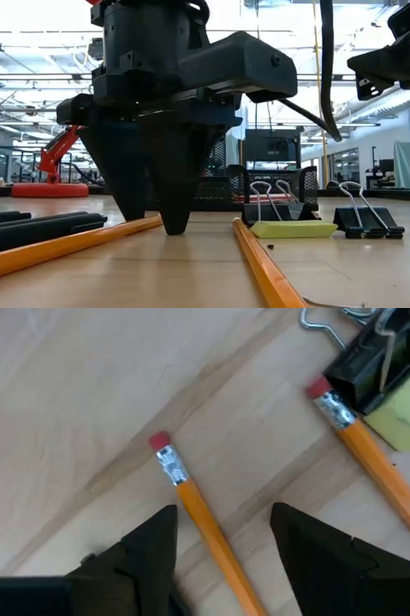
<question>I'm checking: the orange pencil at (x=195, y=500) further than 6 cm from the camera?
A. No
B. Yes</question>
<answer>B.</answer>
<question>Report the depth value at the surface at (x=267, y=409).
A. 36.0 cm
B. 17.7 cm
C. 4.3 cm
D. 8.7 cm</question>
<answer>D.</answer>
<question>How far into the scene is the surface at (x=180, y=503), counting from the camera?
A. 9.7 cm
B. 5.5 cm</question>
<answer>A.</answer>
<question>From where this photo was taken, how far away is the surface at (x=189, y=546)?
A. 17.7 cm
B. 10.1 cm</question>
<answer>B.</answer>
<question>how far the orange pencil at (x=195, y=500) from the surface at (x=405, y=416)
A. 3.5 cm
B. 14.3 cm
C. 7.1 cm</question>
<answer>C.</answer>
